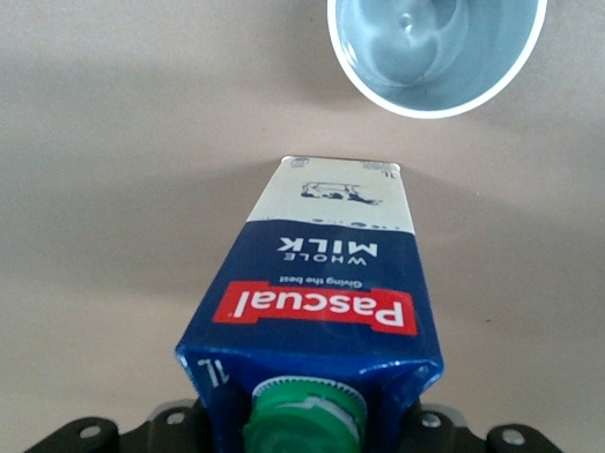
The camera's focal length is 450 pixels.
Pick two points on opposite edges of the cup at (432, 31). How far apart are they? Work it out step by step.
Physical span ≈ 8.0 cm
Opposite edges: (330, 31), (539, 31)
Span in the image = 539 - 330 = 209 px
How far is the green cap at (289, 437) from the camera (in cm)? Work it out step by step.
Physical span ≈ 3.0 cm
Opposite edges: (244, 437), (363, 437)
Span in the image = 363 - 244 = 119 px
Depth = focal length × physical span / span in the image = 450 × 3.0 / 119 = 11.3 cm
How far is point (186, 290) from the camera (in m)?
0.322
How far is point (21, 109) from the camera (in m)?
0.276
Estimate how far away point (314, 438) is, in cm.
10.7
